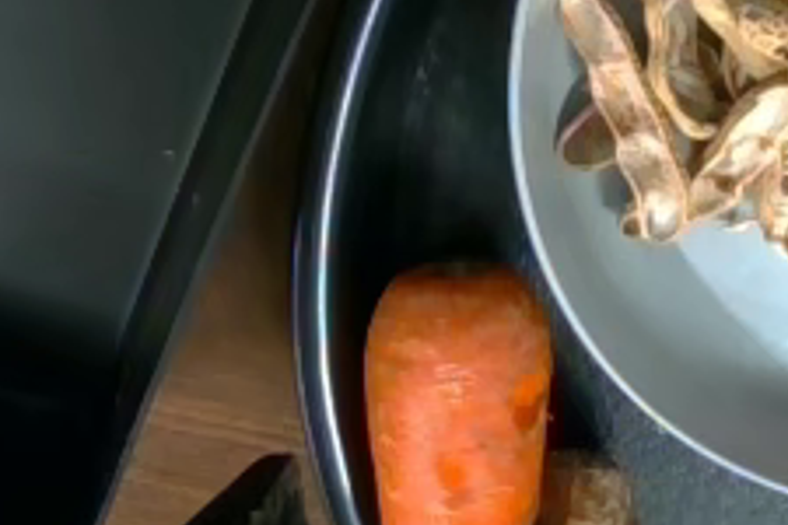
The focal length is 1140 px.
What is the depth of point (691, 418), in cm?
21.6
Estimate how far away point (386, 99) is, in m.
0.195
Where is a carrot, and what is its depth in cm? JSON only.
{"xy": [460, 330], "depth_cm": 19.4}
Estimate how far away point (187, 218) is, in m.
0.212
